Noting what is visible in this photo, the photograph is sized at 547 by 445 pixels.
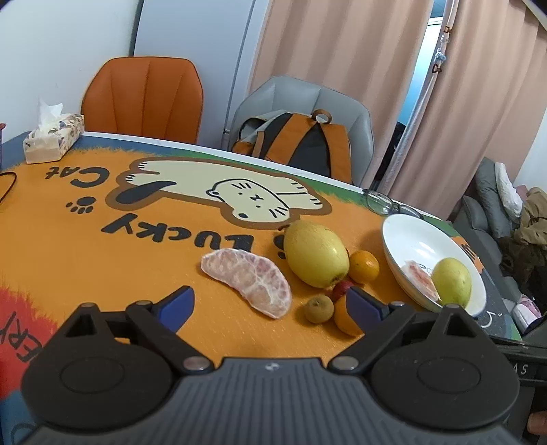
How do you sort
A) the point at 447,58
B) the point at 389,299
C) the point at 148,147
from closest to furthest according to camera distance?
the point at 389,299, the point at 148,147, the point at 447,58

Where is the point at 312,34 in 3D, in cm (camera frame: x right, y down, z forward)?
(23.5, -109.0, 111.2)

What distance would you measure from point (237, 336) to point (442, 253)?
0.364 metres

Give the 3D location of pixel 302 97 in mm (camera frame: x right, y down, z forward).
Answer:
(108, -455, 796)

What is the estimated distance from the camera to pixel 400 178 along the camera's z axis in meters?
1.593

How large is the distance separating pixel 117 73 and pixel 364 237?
988 mm

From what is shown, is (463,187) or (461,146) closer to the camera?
(461,146)

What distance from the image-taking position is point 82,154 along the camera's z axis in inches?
14.35

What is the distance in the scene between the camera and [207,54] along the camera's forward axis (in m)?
0.825

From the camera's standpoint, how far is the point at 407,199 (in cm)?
169.1

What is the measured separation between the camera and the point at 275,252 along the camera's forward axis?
29.6 cm

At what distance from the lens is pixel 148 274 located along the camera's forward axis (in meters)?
0.225

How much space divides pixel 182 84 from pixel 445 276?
986mm

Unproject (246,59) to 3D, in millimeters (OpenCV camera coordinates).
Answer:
(-99, -675, 853)

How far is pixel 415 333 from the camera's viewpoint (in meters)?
0.081

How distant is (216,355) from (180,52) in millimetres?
1077

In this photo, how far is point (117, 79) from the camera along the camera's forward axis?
0.704 metres

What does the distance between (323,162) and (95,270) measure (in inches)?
24.97

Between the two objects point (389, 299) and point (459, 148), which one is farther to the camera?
point (459, 148)

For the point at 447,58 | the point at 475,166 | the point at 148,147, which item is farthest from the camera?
the point at 475,166

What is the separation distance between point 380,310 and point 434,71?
5.685ft

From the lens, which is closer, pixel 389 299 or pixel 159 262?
pixel 159 262

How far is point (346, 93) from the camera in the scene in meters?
1.321
